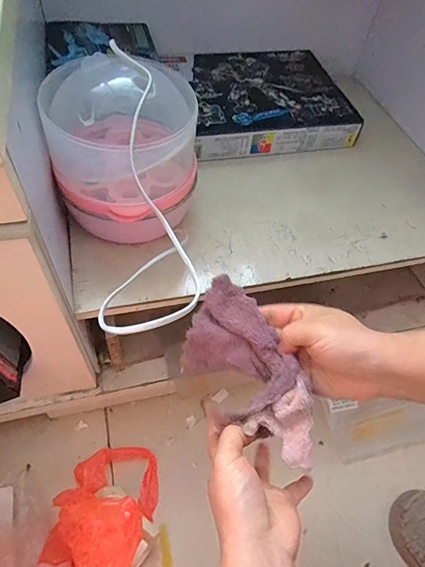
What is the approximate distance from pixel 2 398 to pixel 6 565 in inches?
7.59

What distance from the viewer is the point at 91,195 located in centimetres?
37.8

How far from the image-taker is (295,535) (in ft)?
0.93

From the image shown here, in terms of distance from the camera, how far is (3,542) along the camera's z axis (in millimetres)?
432

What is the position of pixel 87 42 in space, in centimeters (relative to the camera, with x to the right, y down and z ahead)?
(-16.8, -32.5, 51.0)

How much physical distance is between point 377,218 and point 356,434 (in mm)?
317

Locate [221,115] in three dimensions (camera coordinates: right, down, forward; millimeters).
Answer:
(13, -236, 531)

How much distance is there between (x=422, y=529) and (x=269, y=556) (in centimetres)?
34.0

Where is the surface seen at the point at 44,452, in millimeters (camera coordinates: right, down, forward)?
(-236, 236, 530)

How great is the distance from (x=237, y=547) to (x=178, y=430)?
318 millimetres

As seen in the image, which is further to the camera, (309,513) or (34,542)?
(309,513)

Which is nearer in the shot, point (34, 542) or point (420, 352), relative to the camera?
point (420, 352)

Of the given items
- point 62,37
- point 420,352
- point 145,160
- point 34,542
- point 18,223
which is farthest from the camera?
point 62,37

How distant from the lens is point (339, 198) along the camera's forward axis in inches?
20.68

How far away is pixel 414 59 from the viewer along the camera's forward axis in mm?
576

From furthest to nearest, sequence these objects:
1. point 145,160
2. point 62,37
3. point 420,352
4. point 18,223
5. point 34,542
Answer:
point 62,37 → point 34,542 → point 145,160 → point 420,352 → point 18,223

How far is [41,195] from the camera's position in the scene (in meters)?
0.37

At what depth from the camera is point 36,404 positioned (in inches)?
18.34

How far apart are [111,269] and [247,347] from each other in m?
0.18

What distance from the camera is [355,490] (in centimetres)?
53.7

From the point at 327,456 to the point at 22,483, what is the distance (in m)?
0.42

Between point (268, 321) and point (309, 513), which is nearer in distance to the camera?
point (268, 321)

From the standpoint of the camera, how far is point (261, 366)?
1.105ft
